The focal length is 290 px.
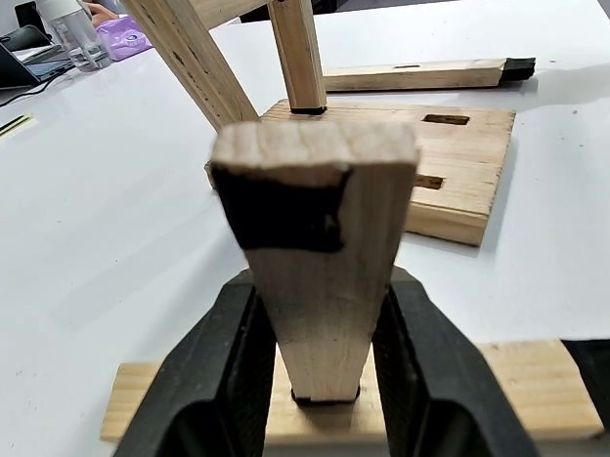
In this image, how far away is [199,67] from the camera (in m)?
0.208

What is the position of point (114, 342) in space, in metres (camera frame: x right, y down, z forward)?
(-0.115, 0.069, 0.179)

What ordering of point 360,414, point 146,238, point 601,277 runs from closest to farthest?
point 360,414 → point 601,277 → point 146,238

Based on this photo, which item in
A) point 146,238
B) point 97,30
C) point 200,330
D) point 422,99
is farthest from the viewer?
point 97,30

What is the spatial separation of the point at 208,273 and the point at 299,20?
231 millimetres

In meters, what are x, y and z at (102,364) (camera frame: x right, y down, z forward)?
(-0.116, 0.079, 0.169)

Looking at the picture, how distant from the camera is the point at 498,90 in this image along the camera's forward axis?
1.042ft

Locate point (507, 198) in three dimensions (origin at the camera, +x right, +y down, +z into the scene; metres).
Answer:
(0.145, -0.021, 0.210)

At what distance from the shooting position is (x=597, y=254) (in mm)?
166

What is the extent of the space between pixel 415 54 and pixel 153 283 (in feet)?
1.416

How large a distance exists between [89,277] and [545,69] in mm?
488

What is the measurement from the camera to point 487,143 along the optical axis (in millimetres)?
213

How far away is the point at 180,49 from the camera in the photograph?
200 millimetres

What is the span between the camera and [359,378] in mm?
91

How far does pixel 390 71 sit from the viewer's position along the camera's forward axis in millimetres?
344

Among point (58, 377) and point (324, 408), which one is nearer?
point (324, 408)

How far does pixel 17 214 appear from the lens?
302 mm

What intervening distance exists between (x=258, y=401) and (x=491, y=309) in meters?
0.139

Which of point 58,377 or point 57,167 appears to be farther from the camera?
point 57,167

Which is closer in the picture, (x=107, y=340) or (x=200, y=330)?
(x=200, y=330)

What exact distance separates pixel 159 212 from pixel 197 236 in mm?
58

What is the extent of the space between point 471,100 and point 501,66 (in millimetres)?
39

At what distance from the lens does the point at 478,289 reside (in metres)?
0.162
